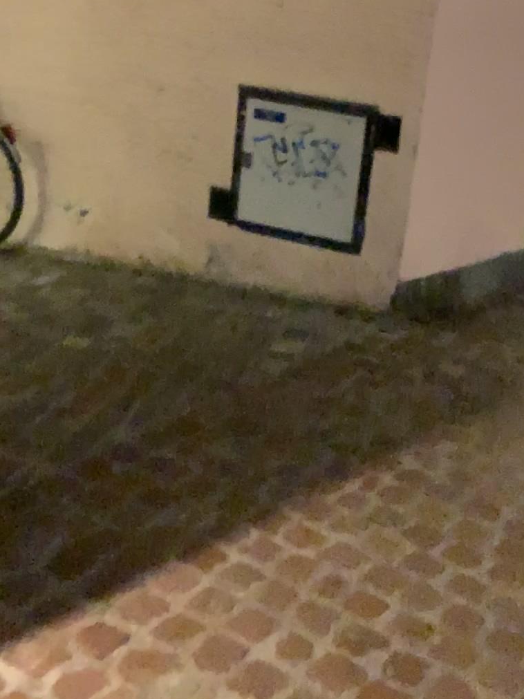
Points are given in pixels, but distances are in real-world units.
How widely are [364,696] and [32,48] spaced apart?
9.95 feet

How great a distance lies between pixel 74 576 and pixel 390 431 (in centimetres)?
112

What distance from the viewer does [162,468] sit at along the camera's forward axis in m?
2.82

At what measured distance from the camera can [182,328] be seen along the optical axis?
150 inches

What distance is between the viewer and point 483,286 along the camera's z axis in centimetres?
429

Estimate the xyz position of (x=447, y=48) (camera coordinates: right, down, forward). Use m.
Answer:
(0.63, -1.02, 3.67)

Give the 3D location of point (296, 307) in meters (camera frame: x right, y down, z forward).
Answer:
(0.13, -0.16, 4.08)

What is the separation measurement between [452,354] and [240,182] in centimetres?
102

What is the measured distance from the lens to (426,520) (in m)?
2.70

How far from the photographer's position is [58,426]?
3.01 meters

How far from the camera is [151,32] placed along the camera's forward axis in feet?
13.2

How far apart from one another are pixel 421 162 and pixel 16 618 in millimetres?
2238

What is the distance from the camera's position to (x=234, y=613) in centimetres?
227

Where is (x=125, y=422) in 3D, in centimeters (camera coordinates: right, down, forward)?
(-37, 20, 306)

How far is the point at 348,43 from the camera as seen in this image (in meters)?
3.73

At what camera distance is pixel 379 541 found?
2592 mm
